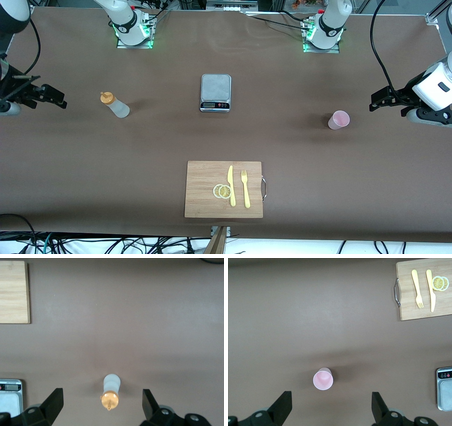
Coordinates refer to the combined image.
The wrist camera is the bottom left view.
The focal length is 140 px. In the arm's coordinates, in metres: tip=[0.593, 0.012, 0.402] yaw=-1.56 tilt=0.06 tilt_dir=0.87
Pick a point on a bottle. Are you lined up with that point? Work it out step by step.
Bottle: pixel (110, 390)
Spot straight below the gripper: (113, 349)
Offset right in the image ≈ -0.007 m
Offset up in the image ≈ -0.117 m
Image right, in the arm's axes = (cos(yaw), sin(yaw)) = (cos(-1.56), sin(-1.56)) = (0.011, -1.000)
Image up, in the arm's axes = (-sin(yaw), cos(yaw)) = (1.000, 0.011)
Move = offset right × image right + offset up × image up = -0.007 × (0.011, -1.000) + (-0.117) × (1.000, 0.011) = (-0.117, 0.006) m
New position = tip + move = (0.593, 0.012) + (-0.117, 0.006) = (0.476, 0.018) m
Distance to move = √((-0.117)² + 0.006²) = 0.117 m
Lined up (within 0.02 m)? 0.117 ≥ 0.02, so no
